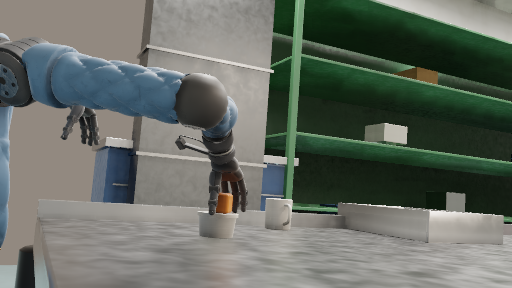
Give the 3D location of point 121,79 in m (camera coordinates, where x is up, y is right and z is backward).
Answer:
(0.103, -0.214, -0.736)

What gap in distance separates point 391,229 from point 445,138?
5191mm

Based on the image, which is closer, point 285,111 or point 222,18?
point 222,18

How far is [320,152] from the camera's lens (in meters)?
5.10

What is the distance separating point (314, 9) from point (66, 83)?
13.087 ft

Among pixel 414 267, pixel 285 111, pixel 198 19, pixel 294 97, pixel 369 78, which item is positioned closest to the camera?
pixel 414 267

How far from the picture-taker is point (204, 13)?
3.23 m

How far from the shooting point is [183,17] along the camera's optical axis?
3.16 meters

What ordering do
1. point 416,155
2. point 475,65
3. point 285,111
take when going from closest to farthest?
point 416,155
point 285,111
point 475,65

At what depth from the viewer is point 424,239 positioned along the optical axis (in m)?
1.45

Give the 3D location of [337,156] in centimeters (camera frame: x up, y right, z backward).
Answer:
(-14.7, 95.9, -544.2)

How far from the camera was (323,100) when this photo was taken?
5.46m

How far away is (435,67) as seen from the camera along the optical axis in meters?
6.04

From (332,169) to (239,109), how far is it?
245.1 centimetres

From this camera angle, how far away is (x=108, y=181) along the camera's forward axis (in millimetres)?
3117

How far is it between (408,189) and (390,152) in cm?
161.6

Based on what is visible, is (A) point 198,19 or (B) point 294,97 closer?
(A) point 198,19

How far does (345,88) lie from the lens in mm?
4803

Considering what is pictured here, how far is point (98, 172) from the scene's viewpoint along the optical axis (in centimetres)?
347.0

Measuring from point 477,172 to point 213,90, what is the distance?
6416 mm

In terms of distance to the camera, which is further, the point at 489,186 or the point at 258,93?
the point at 489,186

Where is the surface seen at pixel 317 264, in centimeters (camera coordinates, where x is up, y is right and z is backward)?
(-21.3, 10.9, -81.9)

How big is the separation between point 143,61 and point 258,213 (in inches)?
73.90
